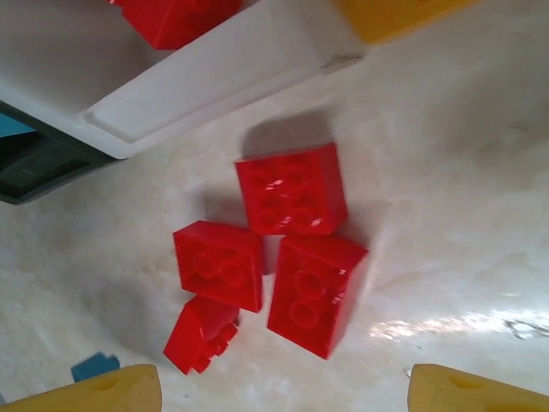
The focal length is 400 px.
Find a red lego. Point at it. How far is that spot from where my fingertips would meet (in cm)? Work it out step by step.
Where the fingertips would meet: at (284, 383), depth: about 9.3 cm
Red lego: at (292, 190), depth: about 15.0 cm
Ahead = object depth - fingertip depth = 15.0 - 9.3 = 5.7 cm
Right of the fingertips: about 0.3 cm
Down from the fingertips: about -5.2 cm
Total distance = sqrt(ahead^2 + right^2 + down^2) = sqrt(5.7^2 + 0.3^2 + (-5.2)^2) = 7.7 cm
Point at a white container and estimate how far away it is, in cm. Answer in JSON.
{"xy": [58, 55], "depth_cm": 15.1}
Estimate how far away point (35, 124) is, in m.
0.156
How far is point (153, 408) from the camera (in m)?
0.089
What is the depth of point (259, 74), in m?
0.122
